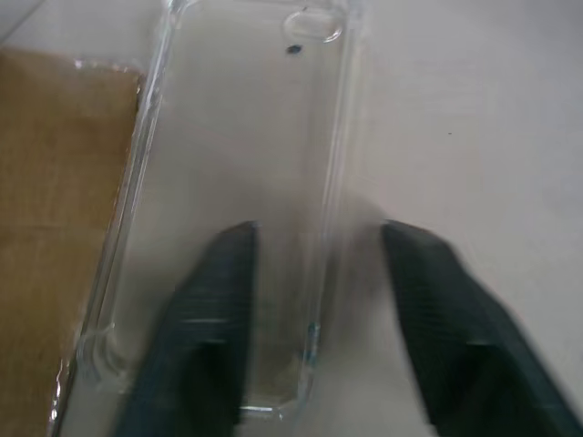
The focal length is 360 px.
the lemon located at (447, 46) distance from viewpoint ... not in frame
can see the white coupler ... no
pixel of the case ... (247, 136)
